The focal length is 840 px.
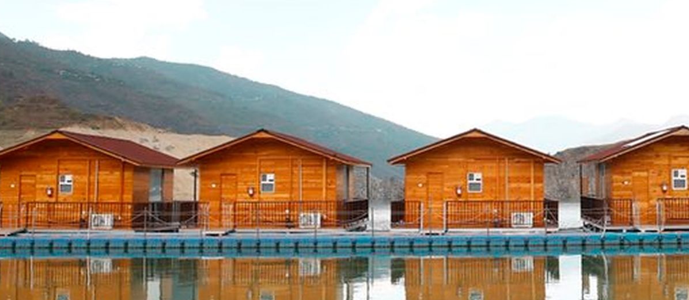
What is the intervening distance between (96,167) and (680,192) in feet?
82.8

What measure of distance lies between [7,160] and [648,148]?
2818 cm

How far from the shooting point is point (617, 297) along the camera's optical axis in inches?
841

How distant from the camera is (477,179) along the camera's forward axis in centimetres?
3676

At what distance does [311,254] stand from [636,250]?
40.7 ft

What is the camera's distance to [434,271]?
87.5ft

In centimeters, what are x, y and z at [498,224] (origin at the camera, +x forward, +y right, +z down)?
(3617, 653, 317)

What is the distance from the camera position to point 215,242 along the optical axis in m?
32.9

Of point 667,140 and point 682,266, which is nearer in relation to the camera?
point 682,266

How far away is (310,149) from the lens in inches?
1432

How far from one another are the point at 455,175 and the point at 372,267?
9.82m

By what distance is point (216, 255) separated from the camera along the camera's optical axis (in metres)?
31.7

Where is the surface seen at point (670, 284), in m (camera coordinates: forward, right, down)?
(23.38, 8.91, 3.69)

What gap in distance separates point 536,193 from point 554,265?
864cm

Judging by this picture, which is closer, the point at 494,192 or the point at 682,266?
the point at 682,266

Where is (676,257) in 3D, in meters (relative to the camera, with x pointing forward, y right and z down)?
(30.36, 11.76, 3.80)

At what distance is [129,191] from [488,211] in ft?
51.4

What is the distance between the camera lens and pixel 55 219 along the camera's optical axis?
36697 millimetres

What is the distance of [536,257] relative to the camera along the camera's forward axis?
3105 cm

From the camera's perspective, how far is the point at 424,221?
36.8 metres

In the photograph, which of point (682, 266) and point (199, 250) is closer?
point (682, 266)
